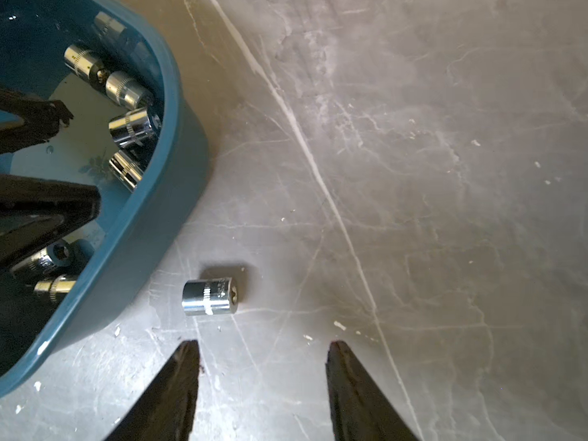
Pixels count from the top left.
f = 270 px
I need to line up with the silver socket at [210, 296]. How far sideways? Use a full sentence.
Relative to the jaws, the side-to-side position of the silver socket at [210, 296] is 2.4 centimeters to the left.

how far do my fingers have to go to hit the chrome socket at [133, 127], each way
Use a full sentence.
Seen from the gripper's frame, the fingertips reach the chrome socket at [133, 127] by moving 7.3 centimeters to the left, 5.3 centimeters up and 9.7 centimeters forward.

If I'm looking through this camera, how far away is the silver socket at [210, 296]? Use a full sentence.
The silver socket at [210, 296] has a depth from the camera of 14.0 centimeters.

